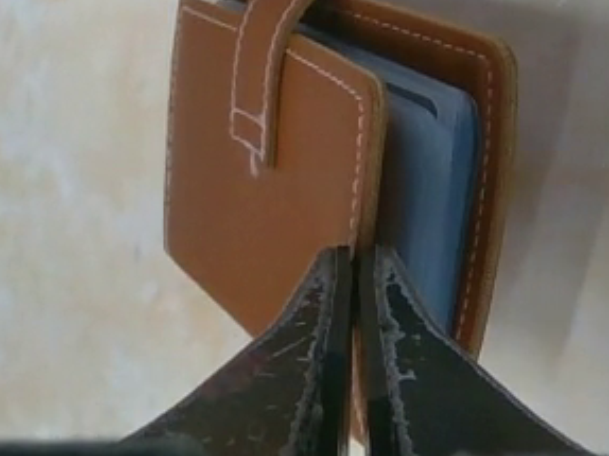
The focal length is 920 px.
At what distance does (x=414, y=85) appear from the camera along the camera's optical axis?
144mm

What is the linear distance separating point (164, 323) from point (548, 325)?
125mm

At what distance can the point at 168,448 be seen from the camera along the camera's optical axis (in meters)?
0.036

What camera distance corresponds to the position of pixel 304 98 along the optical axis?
0.159 m

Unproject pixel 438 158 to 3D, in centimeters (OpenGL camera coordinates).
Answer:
(2.1, 1.1, -14.1)

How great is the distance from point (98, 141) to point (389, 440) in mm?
217

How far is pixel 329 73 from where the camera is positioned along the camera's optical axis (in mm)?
151

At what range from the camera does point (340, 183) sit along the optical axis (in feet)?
0.496

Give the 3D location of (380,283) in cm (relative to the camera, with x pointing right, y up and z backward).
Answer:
(1.1, -0.7, -12.5)

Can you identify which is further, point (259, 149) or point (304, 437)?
point (259, 149)

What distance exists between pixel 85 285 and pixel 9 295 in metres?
0.046

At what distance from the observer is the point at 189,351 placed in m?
0.270

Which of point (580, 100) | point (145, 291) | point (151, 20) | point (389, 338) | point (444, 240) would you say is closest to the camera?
point (389, 338)

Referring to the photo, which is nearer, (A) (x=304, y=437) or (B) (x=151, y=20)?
(A) (x=304, y=437)

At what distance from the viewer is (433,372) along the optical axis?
94 mm

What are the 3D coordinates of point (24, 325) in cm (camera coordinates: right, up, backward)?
(-9.5, -3.3, -32.8)

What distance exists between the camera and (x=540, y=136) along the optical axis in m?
0.181

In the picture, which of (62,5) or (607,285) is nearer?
(607,285)

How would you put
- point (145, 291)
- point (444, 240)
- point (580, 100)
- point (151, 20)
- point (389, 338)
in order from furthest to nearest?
point (145, 291)
point (151, 20)
point (580, 100)
point (444, 240)
point (389, 338)

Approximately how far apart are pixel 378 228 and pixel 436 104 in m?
0.025

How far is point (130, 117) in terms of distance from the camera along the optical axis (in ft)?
0.877

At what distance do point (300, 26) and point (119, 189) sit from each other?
0.118 m

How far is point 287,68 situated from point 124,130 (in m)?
0.118
